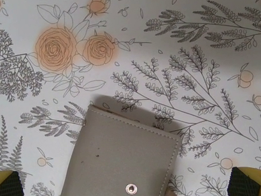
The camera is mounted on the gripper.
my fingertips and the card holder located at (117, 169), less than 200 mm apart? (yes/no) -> Yes.
